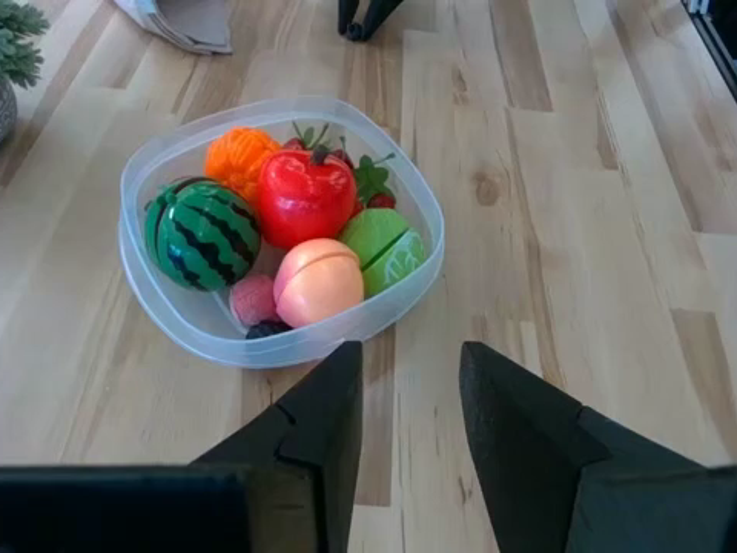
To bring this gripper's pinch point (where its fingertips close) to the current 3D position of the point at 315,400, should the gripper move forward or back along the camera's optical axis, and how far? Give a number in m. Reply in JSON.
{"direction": "back", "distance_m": 0.033}

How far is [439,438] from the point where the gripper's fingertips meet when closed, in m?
0.17

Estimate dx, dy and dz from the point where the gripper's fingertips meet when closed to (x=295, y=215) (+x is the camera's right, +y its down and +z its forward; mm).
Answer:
(-51, -53, 160)

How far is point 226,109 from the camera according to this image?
0.39m

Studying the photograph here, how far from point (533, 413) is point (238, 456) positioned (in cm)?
4.2

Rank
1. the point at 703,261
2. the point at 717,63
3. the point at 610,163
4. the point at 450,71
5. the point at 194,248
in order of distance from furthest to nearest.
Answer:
the point at 717,63 → the point at 450,71 → the point at 610,163 → the point at 703,261 → the point at 194,248

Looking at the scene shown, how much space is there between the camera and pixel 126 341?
0.919ft

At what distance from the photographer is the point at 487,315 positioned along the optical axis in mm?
308

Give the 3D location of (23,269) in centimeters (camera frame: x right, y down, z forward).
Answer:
(-20.8, -0.4, 30.0)

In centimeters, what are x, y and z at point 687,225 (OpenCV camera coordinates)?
(23.6, -3.8, 36.3)

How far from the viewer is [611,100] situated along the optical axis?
1.433ft

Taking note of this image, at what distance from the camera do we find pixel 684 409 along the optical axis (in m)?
0.28

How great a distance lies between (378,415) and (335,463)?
0.672 feet

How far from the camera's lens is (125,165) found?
35.2 cm

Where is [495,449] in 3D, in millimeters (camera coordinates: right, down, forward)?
(22, 29, 84)

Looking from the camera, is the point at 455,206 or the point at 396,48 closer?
the point at 455,206

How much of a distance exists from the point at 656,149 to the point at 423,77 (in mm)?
204

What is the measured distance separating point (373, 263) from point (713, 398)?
21.7 centimetres

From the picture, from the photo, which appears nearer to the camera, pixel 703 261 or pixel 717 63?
pixel 703 261

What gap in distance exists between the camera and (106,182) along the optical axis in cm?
34.2

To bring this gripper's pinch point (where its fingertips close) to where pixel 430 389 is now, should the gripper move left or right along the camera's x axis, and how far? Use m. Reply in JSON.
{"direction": "right", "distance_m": 0.023}

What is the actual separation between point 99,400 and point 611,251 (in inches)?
13.10

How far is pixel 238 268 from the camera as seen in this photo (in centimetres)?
27.1

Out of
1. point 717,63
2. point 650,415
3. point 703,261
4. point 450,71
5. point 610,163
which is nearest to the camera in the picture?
point 650,415

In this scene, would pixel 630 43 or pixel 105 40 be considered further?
pixel 630 43

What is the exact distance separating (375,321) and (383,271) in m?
0.03

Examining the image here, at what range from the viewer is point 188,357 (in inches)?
10.93
